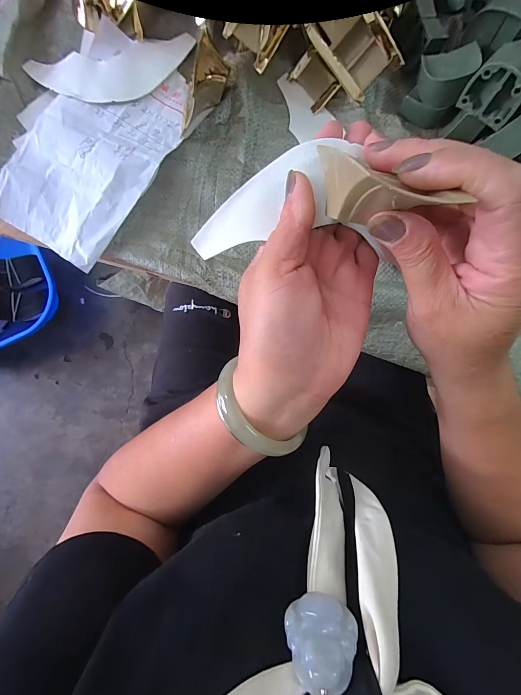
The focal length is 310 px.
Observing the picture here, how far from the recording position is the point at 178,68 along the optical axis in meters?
0.310

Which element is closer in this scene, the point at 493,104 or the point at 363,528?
the point at 363,528

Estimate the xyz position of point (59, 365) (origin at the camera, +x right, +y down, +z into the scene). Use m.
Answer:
(-0.644, 0.059, 1.005)

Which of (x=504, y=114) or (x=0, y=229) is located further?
(x=0, y=229)

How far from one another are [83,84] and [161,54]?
8.0 cm

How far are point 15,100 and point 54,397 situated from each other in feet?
2.960

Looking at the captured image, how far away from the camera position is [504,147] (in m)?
0.274

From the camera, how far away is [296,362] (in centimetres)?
16.1

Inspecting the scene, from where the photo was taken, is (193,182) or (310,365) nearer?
(310,365)

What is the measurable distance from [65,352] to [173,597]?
1036 mm

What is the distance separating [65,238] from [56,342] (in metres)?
0.860

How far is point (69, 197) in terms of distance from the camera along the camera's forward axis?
291 mm

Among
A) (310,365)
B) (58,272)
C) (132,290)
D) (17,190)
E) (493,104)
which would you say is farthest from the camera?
(58,272)

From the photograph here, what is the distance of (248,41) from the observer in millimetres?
285

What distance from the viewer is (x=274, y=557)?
173 millimetres

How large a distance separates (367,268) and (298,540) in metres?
0.164

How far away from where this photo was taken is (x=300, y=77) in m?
0.310

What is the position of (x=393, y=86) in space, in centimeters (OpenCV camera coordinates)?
(13.1, -25.8, 31.0)

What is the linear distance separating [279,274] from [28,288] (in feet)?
3.717

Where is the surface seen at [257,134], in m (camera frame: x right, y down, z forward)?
(-0.003, -0.208, 0.308)

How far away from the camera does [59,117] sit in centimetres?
29.0

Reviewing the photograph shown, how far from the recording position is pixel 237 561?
17.0cm

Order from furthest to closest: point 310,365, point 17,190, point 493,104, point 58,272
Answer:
1. point 58,272
2. point 17,190
3. point 493,104
4. point 310,365
